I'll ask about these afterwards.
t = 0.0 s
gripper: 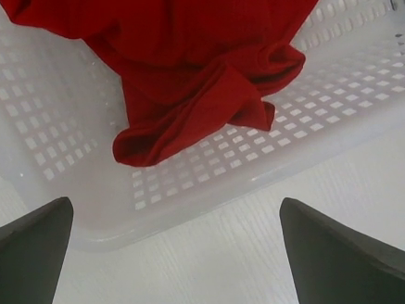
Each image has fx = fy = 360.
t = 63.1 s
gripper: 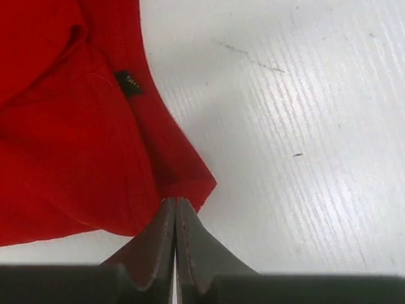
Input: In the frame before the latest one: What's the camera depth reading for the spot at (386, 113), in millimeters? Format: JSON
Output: {"answer_mm": 212}
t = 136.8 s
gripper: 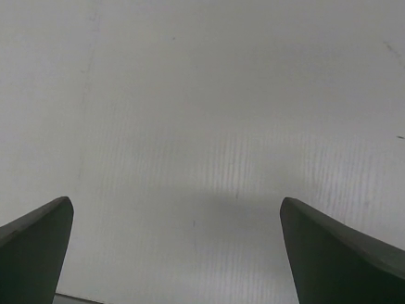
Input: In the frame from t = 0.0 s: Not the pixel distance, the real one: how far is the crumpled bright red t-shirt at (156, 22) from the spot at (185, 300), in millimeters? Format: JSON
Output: {"answer_mm": 241}
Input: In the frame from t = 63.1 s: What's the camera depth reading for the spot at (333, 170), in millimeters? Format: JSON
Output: {"answer_mm": 219}
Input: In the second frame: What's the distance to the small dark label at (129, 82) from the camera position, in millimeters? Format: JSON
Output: {"answer_mm": 216}
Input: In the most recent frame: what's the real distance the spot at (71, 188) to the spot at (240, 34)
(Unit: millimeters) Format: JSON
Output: {"answer_mm": 218}
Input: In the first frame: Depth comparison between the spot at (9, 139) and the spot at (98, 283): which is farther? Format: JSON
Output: {"answer": "spot at (98, 283)"}
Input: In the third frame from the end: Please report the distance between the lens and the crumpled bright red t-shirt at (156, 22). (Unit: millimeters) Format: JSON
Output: {"answer_mm": 233}
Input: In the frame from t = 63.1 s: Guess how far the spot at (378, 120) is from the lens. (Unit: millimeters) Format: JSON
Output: {"answer_mm": 213}
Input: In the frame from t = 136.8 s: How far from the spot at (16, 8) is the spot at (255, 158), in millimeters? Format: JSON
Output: {"answer_mm": 303}
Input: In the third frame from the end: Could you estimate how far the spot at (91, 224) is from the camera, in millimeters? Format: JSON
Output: {"answer_mm": 210}
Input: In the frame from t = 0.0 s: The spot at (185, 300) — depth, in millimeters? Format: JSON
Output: {"answer_mm": 329}
